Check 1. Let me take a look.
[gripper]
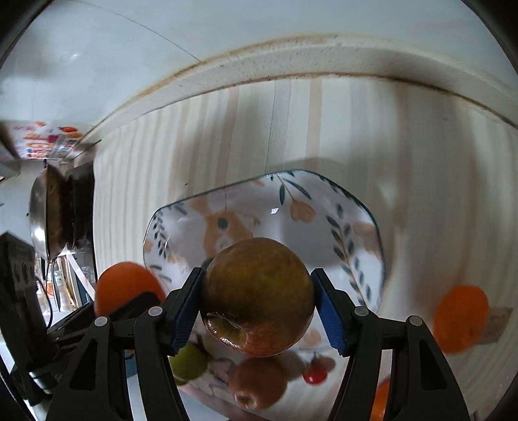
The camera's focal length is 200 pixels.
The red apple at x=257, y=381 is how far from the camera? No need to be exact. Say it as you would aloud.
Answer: Sixteen centimetres
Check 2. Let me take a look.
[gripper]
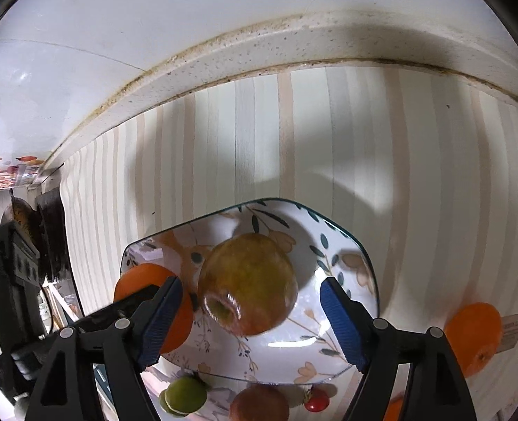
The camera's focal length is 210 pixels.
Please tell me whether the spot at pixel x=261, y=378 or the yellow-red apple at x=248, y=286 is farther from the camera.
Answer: The spot at pixel x=261, y=378
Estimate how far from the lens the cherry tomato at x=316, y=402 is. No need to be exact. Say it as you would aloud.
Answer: Fourteen centimetres
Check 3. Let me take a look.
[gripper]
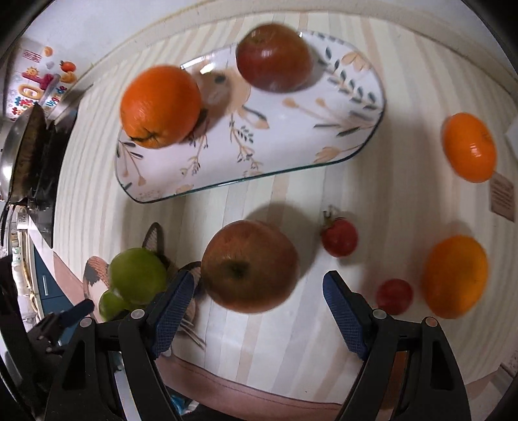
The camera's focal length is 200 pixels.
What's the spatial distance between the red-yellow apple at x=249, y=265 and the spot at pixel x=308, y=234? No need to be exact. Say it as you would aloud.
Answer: Seven centimetres
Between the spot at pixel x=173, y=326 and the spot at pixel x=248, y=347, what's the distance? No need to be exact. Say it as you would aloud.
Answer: Eleven centimetres
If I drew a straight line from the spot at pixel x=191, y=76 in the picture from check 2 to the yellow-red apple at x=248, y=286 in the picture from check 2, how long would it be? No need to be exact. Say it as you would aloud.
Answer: Eighteen centimetres
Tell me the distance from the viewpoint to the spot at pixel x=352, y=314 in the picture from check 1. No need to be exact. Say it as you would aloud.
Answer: Seven centimetres
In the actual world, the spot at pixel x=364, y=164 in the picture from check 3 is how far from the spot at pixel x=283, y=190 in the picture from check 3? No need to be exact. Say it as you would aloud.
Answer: Seven centimetres
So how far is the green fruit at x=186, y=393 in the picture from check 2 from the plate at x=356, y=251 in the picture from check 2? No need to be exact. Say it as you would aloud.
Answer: Twenty-seven centimetres
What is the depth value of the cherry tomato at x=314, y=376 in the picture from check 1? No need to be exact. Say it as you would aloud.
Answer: Fifteen centimetres
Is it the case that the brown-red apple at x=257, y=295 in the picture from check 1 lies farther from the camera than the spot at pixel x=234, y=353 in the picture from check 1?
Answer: No
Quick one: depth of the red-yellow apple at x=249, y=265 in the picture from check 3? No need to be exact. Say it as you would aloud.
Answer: Ten centimetres
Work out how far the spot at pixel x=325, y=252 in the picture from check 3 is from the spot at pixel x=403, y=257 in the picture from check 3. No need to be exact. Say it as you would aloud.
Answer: Seven centimetres
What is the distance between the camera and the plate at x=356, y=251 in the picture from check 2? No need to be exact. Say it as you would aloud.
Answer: Twelve centimetres
